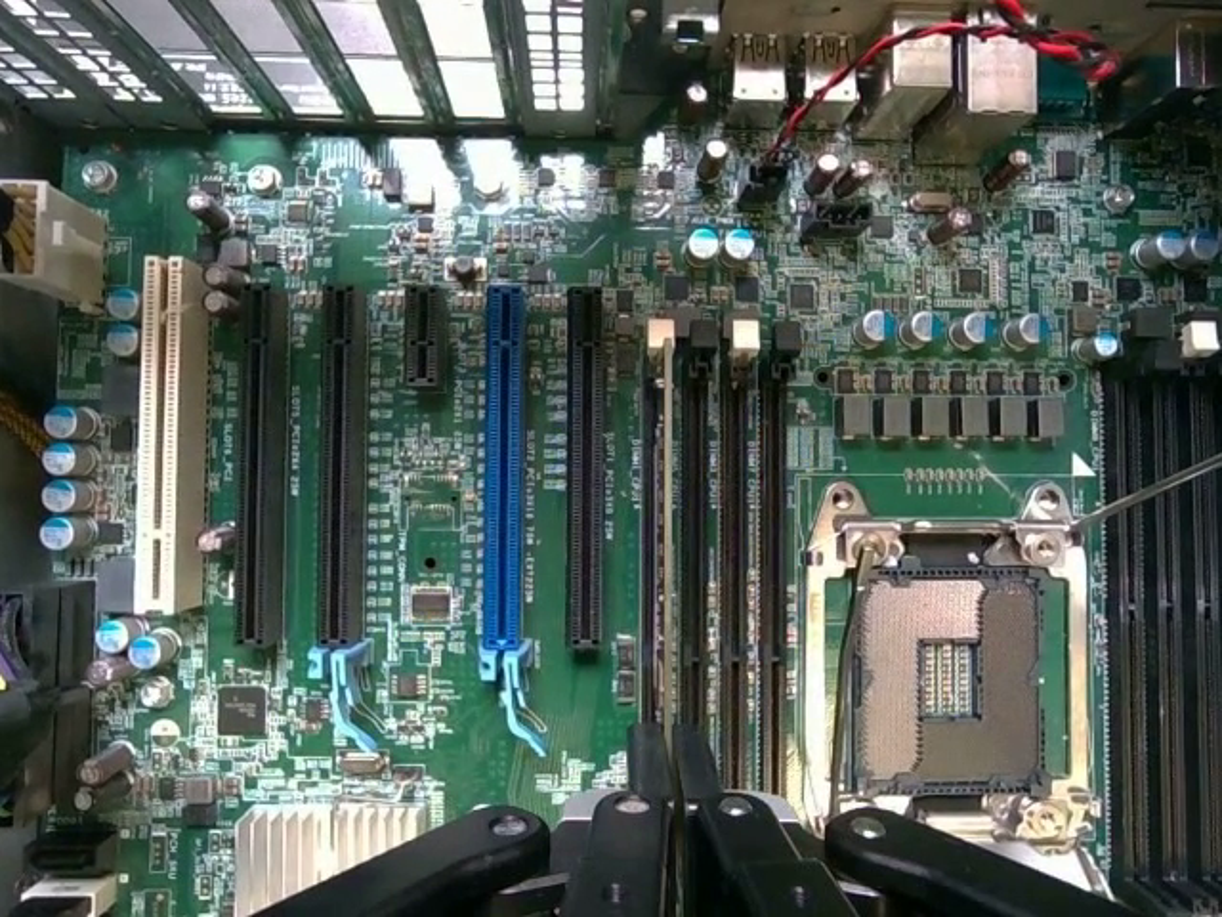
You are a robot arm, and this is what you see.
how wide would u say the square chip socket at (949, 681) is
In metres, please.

Roughly 0.049 m.

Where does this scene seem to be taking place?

Inside an open computer

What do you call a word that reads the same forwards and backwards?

A palindrome

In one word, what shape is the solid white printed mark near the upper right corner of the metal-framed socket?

Triangle

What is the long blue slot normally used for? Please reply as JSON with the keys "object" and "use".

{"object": "long blue slot", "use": "plugging in an expansion card, such as a graphics card"}

